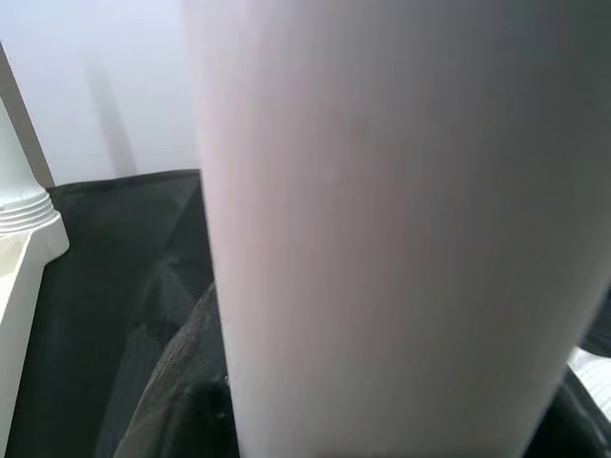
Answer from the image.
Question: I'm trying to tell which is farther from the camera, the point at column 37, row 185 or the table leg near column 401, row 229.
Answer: point at column 37, row 185

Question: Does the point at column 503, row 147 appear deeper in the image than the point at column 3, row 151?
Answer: No

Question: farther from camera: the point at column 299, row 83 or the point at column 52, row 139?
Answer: point at column 52, row 139

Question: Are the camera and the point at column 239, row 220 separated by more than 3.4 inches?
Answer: No

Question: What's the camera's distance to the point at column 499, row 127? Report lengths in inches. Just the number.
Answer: 1.7

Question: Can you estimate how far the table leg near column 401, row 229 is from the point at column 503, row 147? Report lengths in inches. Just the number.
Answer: 0.6

